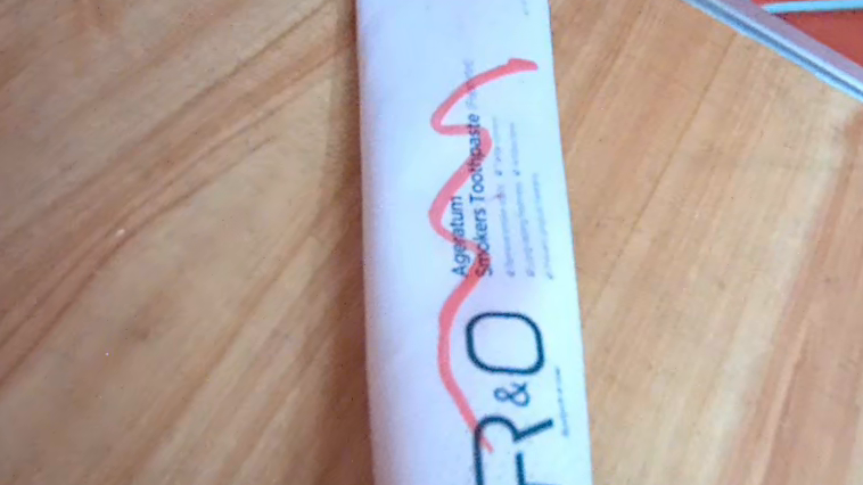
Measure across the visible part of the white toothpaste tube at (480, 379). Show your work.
True size ≈ 3.4 cm
Opposite edges: (370, 387), (585, 373)
Size in pixels = √((585 − 370)² + (387 − 373)²) = 215 px
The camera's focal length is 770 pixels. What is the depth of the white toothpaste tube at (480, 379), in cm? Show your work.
Depth = focal length × true size ÷ size in pixels = 770 × 3.4 ÷ 215 = 12.2 cm
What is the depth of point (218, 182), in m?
0.15
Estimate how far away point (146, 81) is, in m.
0.16
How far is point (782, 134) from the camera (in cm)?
19.9
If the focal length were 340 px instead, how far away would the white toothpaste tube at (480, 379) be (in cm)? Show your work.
Depth = focal length × true size ÷ size in pixels = 340 × 3.4 ÷ 215 = 5.4 cm
